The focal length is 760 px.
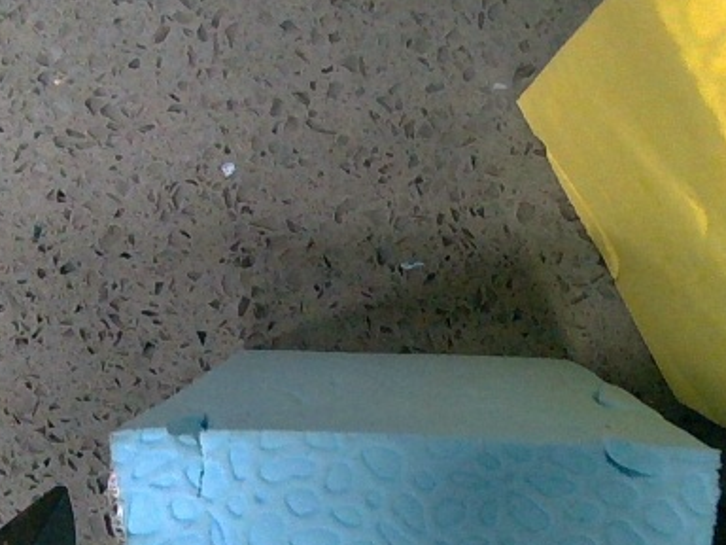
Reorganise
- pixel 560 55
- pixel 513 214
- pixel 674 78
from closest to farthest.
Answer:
pixel 674 78, pixel 560 55, pixel 513 214

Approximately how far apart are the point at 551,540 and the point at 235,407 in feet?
0.12

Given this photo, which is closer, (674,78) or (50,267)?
(674,78)

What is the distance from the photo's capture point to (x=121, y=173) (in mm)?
128

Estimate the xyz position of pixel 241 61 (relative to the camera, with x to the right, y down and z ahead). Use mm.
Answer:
(-20, -35, 126)

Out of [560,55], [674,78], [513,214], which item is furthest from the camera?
[513,214]

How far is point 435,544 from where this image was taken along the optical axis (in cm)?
7.0

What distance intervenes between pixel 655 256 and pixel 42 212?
9.8 cm

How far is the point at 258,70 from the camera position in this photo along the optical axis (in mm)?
126

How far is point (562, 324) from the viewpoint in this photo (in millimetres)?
124

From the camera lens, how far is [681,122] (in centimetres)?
7.1

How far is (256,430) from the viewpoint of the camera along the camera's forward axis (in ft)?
0.23

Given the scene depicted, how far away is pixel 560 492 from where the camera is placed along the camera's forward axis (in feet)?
0.23

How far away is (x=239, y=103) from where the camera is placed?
12.6 centimetres

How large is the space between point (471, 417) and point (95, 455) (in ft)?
0.26

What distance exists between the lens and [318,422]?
2.94 inches

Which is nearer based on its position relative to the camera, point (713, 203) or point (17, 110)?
point (713, 203)

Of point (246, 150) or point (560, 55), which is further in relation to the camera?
point (246, 150)

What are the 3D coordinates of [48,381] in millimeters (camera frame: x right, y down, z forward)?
(-56, 19, 130)

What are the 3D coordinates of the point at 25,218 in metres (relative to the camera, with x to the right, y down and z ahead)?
(-0.059, -0.010, 0.129)

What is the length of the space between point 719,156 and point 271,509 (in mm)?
51

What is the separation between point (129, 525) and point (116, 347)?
62mm

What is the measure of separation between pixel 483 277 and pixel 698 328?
0.04 metres
